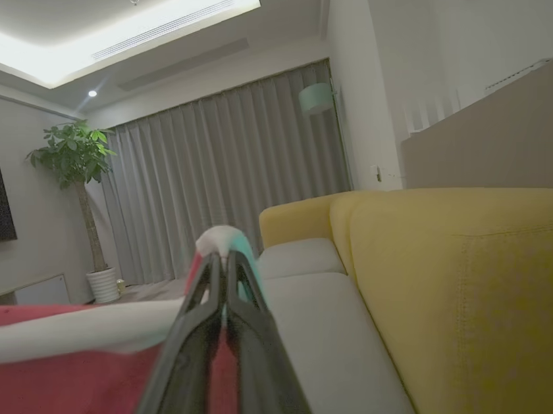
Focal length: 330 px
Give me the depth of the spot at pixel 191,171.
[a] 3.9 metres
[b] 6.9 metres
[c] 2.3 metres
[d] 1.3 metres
[a] 3.9 metres
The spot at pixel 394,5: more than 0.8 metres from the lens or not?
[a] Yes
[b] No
[a] Yes
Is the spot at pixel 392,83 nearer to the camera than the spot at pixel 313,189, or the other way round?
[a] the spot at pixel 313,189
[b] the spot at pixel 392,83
[b] the spot at pixel 392,83
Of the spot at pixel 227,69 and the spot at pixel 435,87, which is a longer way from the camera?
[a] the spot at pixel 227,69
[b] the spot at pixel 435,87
[a] the spot at pixel 227,69
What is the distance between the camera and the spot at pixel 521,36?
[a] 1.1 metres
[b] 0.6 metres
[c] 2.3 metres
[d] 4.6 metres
[a] 1.1 metres
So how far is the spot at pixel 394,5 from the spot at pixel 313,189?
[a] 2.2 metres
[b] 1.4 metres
[a] 2.2 metres
